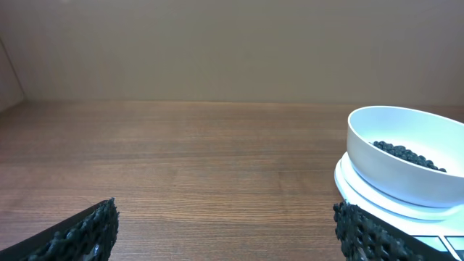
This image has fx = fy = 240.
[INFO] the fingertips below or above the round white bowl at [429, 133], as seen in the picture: below
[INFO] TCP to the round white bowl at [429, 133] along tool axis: 24 centimeters
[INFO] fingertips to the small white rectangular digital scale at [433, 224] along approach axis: 12 centimeters
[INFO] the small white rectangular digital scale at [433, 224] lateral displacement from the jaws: right 23 centimeters
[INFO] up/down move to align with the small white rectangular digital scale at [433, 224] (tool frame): down 14 centimeters
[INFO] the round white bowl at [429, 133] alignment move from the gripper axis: right 29 centimeters, down 8 centimeters
